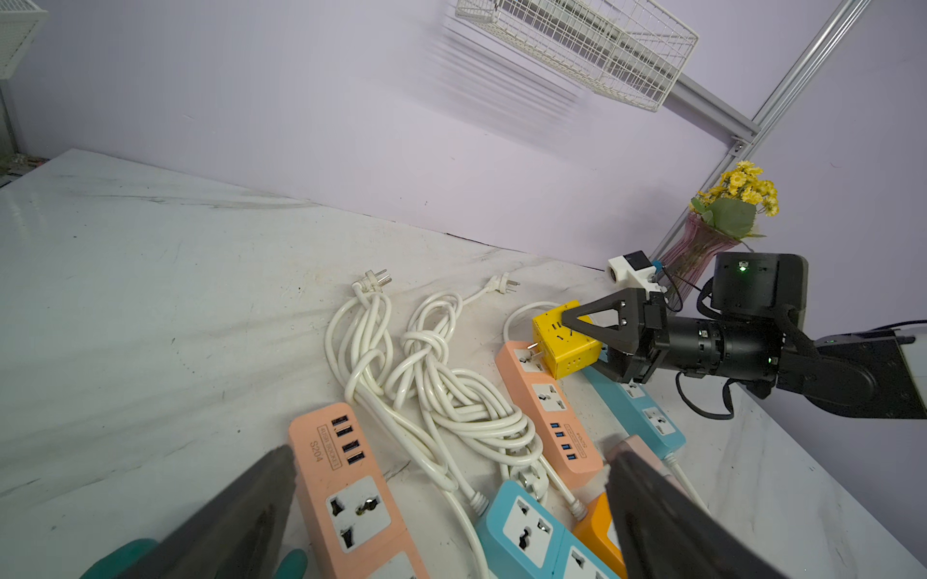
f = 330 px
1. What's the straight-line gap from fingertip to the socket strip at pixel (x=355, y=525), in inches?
Approximately 6.4 inches
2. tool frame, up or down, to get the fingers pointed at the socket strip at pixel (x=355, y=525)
Down
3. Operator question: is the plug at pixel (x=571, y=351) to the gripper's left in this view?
No
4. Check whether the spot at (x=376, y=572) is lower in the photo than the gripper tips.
Yes
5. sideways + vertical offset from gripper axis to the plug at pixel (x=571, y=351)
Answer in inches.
Right 5.3 inches; down 5.9 inches
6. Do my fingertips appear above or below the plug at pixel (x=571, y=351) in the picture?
Below
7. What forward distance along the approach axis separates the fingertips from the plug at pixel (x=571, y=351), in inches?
Approximately 9.7 inches
